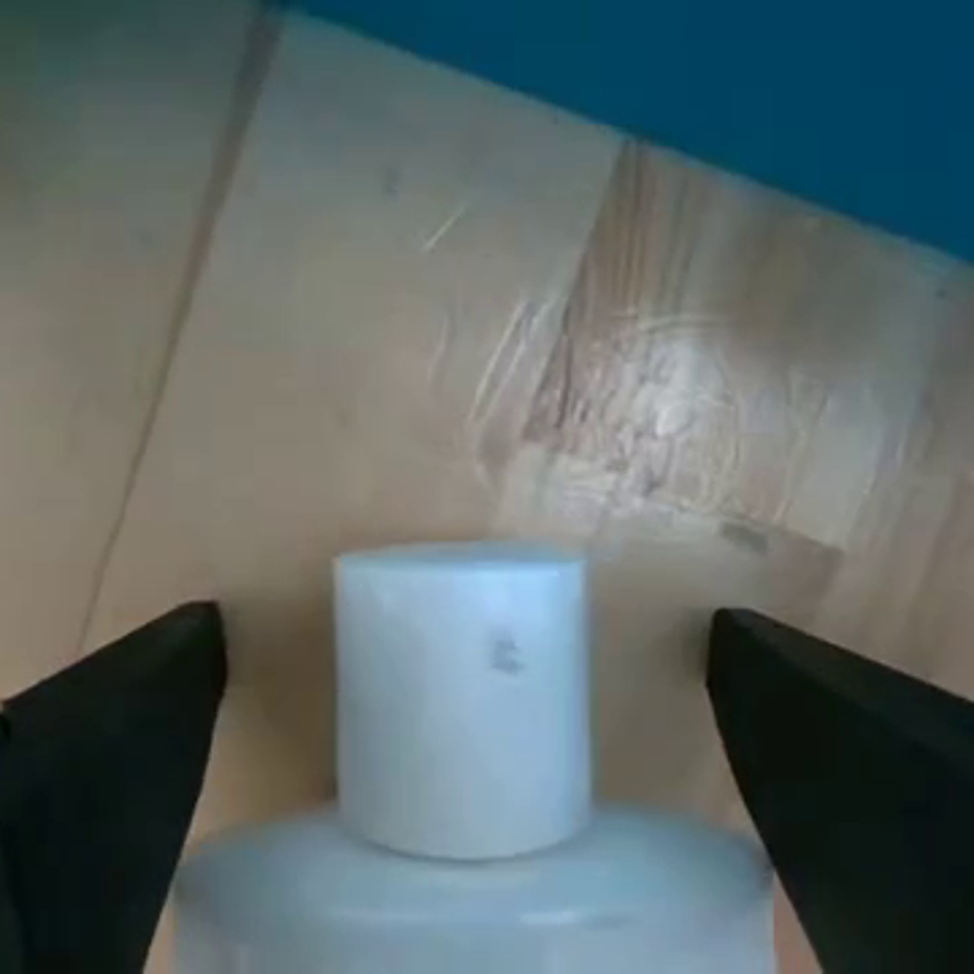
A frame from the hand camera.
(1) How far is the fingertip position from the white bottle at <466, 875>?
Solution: Approximately 1.3 inches.
